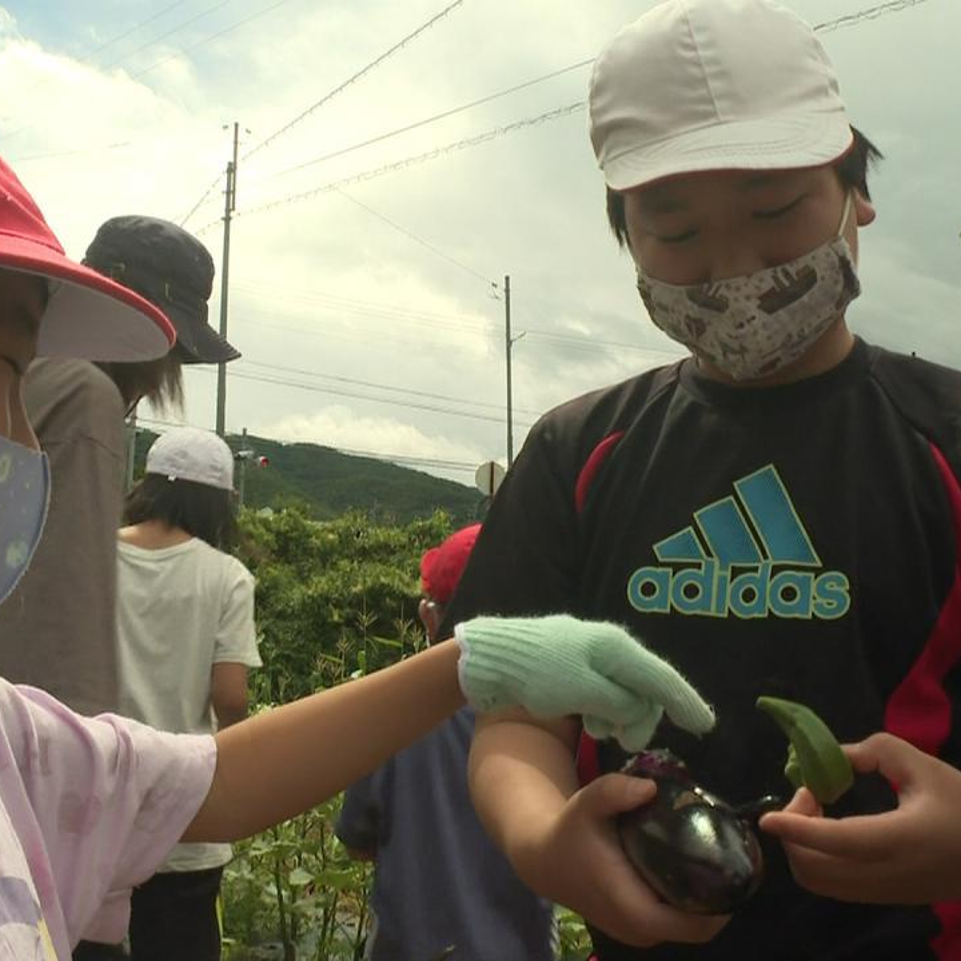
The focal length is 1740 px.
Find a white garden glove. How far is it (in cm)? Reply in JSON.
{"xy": [574, 677], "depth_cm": 87.0}
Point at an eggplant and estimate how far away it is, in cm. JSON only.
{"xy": [690, 840], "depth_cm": 85.3}
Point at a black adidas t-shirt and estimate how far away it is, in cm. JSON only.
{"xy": [818, 589], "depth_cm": 96.8}
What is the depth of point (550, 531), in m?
1.043
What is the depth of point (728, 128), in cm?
98.7
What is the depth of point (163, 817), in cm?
96.9
